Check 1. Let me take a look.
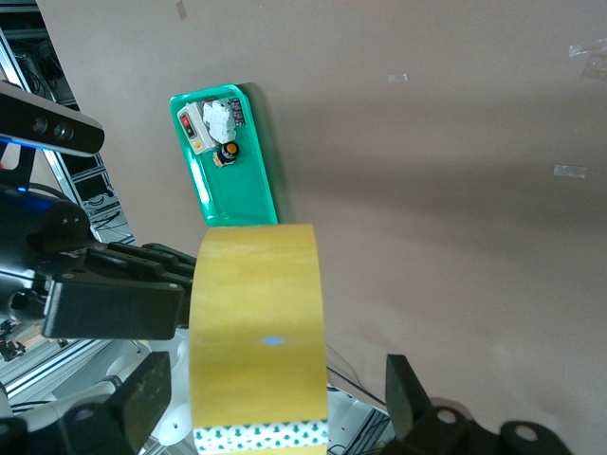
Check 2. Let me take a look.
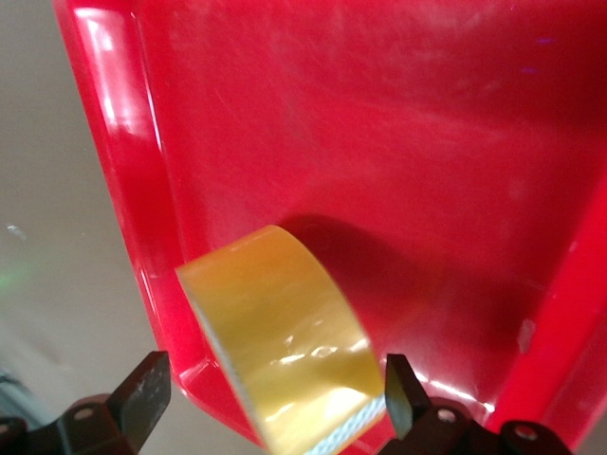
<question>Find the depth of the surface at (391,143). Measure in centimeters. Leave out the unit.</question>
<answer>15</answer>
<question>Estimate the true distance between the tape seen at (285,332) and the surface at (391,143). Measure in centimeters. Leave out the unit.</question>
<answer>9</answer>
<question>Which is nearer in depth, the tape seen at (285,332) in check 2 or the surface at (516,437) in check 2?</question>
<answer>surface at (516,437) in check 2</answer>
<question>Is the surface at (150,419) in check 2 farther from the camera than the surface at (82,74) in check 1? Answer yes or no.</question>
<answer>no</answer>
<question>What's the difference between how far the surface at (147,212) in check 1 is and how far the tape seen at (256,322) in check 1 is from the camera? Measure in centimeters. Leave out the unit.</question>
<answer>110</answer>
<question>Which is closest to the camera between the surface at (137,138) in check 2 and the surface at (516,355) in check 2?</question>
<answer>surface at (516,355) in check 2</answer>
